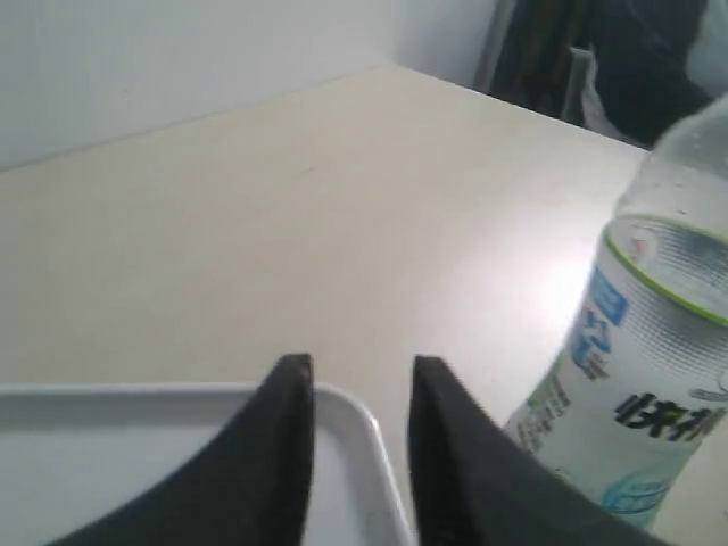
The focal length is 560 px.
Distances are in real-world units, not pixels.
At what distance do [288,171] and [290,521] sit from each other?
1.449 ft

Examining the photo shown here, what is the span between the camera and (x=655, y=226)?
0.584 feet

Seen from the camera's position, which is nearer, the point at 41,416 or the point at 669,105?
the point at 41,416

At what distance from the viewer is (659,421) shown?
0.624 feet

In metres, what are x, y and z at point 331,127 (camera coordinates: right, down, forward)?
(-0.034, -0.134, 0.625)

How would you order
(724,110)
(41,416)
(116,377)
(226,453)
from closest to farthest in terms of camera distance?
(226,453) → (724,110) → (41,416) → (116,377)

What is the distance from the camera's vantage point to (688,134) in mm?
179

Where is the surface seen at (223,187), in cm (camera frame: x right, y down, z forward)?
(-11.4, -5.0, 46.3)

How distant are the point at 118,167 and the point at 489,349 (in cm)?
32.4

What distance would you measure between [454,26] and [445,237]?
74.6 cm

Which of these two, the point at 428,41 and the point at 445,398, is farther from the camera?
the point at 428,41

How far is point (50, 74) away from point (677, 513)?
1.580 ft

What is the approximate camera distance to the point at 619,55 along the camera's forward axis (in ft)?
3.601

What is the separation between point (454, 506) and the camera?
0.248 feet

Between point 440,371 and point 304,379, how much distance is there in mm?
26

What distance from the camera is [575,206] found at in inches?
22.25

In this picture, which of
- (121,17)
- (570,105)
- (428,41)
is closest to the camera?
(121,17)

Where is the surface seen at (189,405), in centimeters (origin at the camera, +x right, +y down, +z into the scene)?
(-8.1, 7.5, 26.6)

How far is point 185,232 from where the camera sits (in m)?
0.397

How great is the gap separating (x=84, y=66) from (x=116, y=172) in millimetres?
83

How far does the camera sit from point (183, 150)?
506mm

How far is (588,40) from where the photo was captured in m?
1.272

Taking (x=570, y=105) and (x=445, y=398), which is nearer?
(x=445, y=398)
